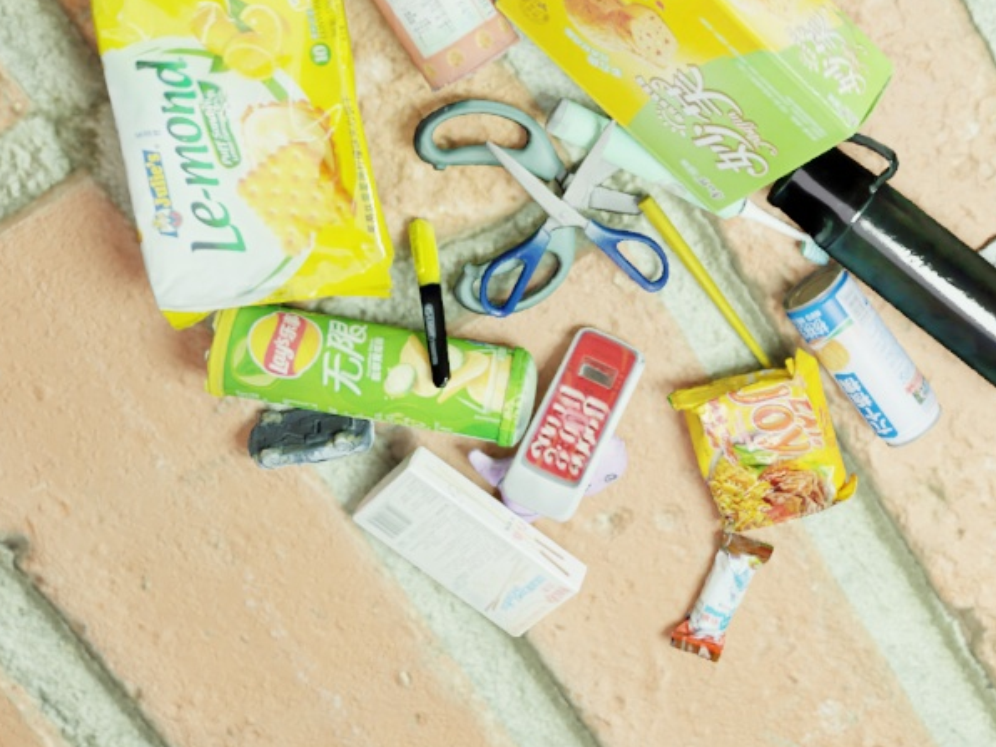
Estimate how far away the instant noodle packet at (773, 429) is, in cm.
110.8
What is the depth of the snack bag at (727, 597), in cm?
116.6
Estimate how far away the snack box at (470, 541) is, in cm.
112.4
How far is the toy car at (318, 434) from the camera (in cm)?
110.1
